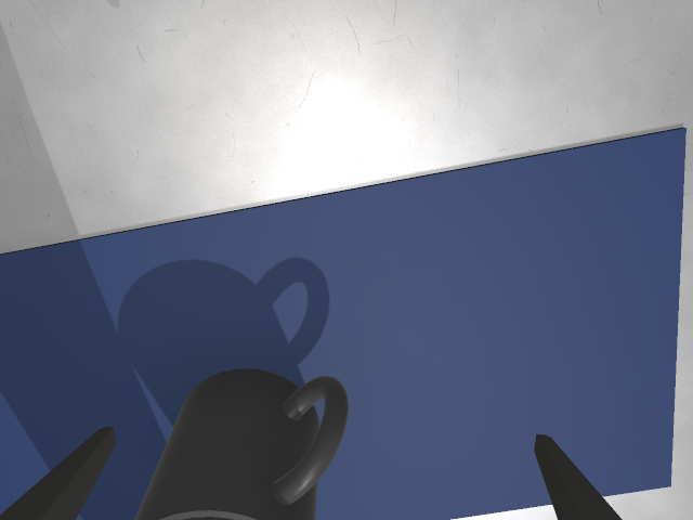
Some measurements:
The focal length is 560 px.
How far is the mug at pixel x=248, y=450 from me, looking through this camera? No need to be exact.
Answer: Approximately 23 cm
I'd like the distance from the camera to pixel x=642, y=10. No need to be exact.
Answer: Approximately 22 cm
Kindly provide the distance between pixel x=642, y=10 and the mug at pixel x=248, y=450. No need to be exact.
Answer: Approximately 24 cm
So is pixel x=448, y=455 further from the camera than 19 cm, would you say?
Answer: Yes
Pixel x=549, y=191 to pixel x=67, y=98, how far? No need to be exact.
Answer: Approximately 21 cm
